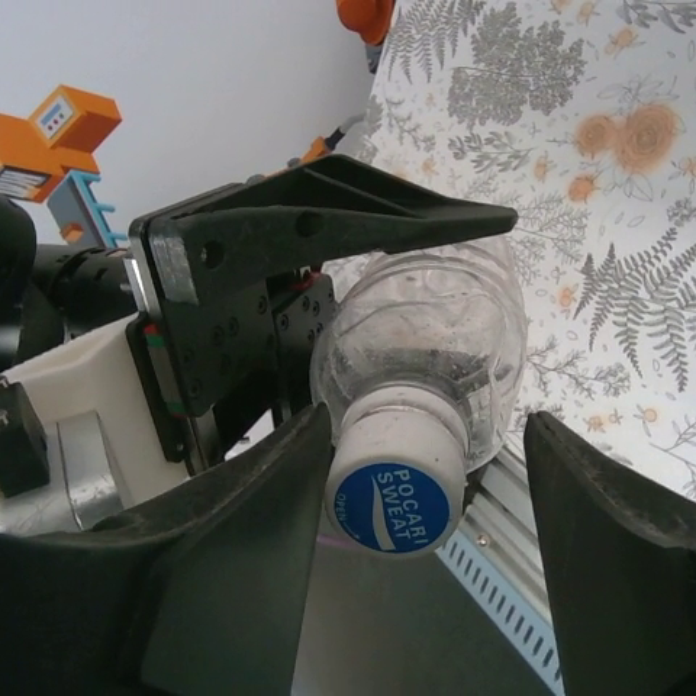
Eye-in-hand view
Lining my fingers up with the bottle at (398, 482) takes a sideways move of 0.6 cm to the left.
